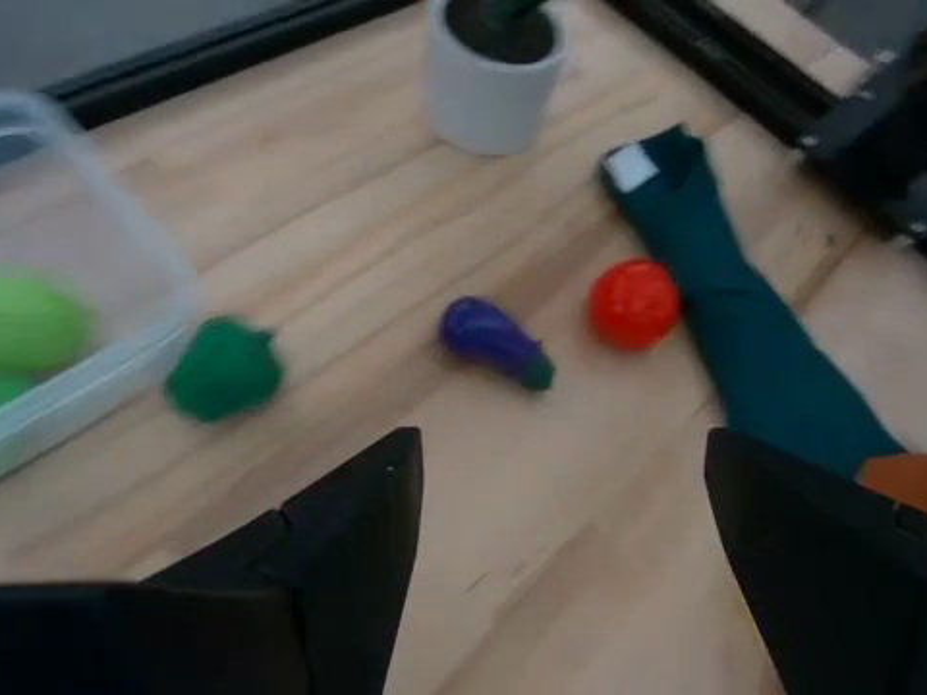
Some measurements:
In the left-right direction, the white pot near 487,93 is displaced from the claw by 3 cm left.
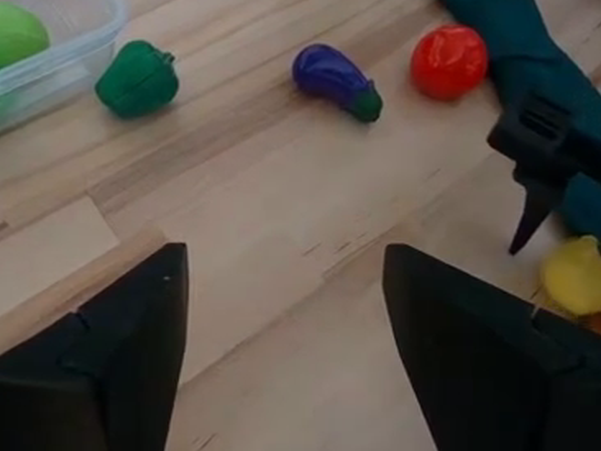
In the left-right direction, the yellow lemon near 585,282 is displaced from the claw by 20 cm right.
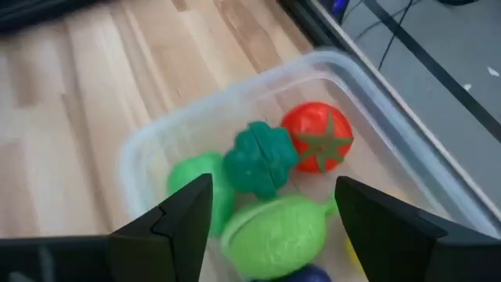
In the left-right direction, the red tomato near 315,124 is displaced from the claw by 4 cm right.
